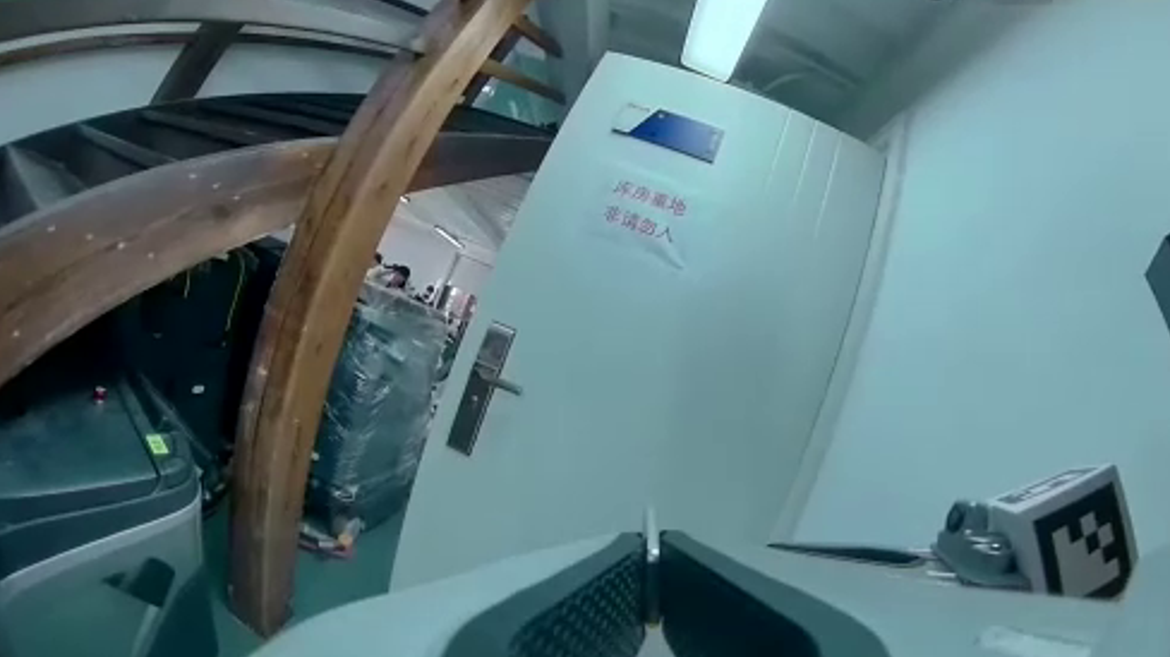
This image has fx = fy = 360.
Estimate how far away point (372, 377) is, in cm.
118.1
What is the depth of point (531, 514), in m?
0.82
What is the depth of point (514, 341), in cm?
83.7
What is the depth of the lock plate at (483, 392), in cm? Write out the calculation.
True size ~ 32.2 cm
Edges: (470, 454), (512, 328)
Size in pixels = sqrt((512 - 470)**2 + (454 - 328)**2) = 133 px
Depth = focal length * true size / size in pixels = 360 * 32.2 / 133 = 87.2 cm
